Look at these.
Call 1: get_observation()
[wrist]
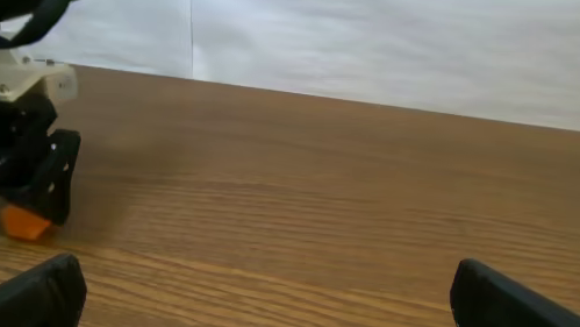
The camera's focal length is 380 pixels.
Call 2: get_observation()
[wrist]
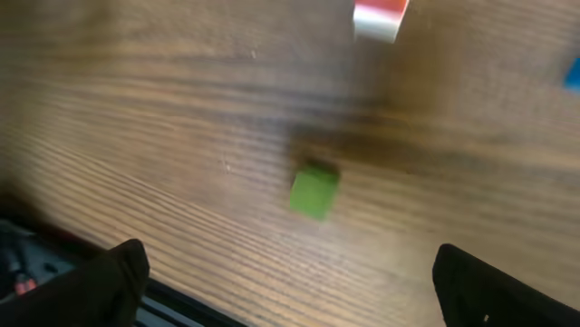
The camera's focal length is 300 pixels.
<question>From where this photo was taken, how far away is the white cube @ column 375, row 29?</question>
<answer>Around 185 millimeters.</answer>
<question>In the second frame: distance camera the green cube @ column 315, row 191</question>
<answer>194 millimeters from the camera.</answer>
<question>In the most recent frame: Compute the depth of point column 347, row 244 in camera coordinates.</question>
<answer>214 millimeters.</answer>
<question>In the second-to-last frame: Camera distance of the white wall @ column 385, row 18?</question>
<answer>561 millimeters.</answer>
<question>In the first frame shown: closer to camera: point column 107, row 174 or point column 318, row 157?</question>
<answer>Point column 107, row 174 is closest.</answer>
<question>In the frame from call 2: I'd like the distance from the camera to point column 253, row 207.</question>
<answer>Depth: 228 millimeters.</answer>
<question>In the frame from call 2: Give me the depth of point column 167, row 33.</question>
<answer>Close to 222 millimeters.</answer>
